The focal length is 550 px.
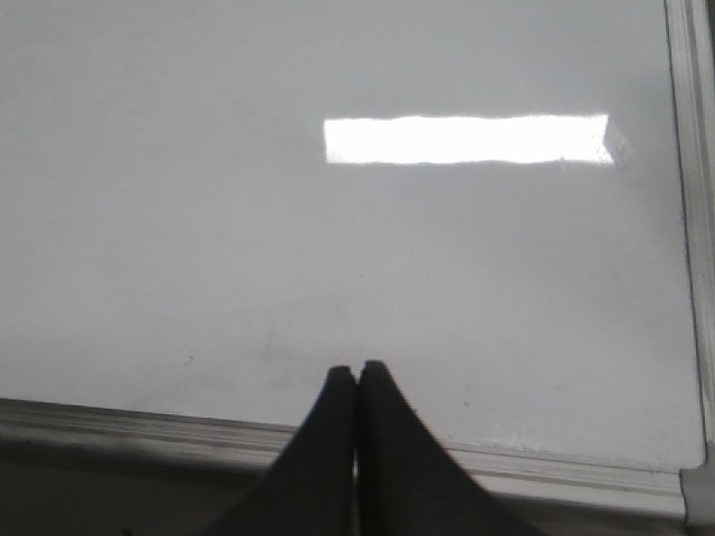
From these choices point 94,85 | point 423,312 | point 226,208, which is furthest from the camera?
point 94,85

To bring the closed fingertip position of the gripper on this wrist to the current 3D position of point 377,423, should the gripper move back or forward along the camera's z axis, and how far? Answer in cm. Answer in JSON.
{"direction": "back", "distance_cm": 2.9}

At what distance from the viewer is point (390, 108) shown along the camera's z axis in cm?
28.6

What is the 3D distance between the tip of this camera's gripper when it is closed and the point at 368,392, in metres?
0.02

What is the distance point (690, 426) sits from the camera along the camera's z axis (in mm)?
225

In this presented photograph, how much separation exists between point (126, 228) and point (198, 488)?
133 millimetres

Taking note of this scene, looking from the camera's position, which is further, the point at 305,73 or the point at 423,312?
the point at 305,73

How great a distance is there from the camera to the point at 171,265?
0.901 ft

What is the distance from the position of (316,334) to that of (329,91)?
0.13 m

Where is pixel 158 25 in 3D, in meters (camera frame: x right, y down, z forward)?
(-0.118, -0.134, 0.320)

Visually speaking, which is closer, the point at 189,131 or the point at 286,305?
the point at 286,305

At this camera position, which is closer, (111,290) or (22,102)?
(111,290)

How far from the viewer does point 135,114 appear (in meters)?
0.30

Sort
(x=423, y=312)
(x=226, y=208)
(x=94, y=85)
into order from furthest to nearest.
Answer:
(x=94, y=85)
(x=226, y=208)
(x=423, y=312)

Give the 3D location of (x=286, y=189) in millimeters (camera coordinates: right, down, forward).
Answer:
(-39, -34, 280)

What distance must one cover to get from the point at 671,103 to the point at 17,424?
34.7cm

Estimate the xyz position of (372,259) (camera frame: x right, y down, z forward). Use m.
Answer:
(0.005, 0.001, 0.263)

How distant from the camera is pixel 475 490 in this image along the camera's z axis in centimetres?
7.1

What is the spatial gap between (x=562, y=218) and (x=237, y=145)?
0.553 ft

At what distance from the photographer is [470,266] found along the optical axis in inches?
10.10

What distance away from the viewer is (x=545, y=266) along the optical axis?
0.828 ft

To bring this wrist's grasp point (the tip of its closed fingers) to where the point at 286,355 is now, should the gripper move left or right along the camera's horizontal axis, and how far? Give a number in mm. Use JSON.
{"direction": "left", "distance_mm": 36}

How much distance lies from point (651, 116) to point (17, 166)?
331mm

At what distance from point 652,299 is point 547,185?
0.226ft

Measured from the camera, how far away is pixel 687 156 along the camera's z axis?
0.848 feet

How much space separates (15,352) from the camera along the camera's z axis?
0.888ft

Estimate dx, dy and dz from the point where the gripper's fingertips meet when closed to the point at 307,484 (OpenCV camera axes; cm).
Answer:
(-0.8, -0.2, -4.6)
